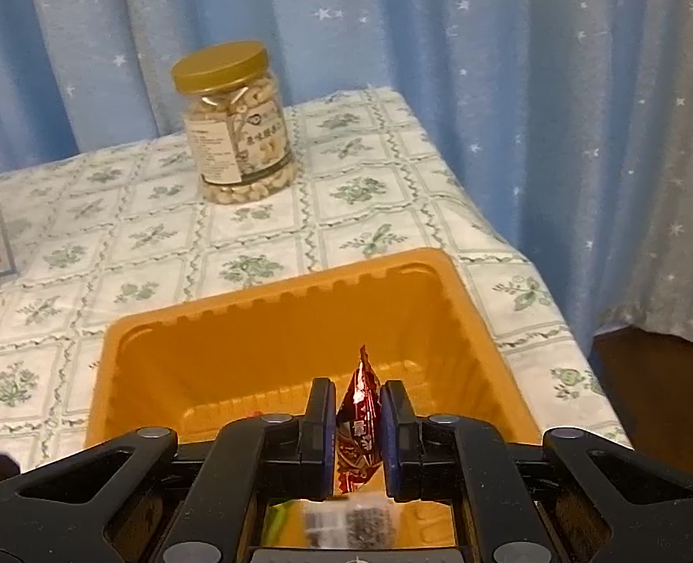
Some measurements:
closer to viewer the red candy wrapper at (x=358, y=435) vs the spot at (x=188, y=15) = red candy wrapper at (x=358, y=435)
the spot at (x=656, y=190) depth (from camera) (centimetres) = 104
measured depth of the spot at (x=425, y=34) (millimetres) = 773
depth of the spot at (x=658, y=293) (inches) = 46
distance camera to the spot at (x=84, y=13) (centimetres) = 61
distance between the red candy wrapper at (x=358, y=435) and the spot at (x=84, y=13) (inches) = 28
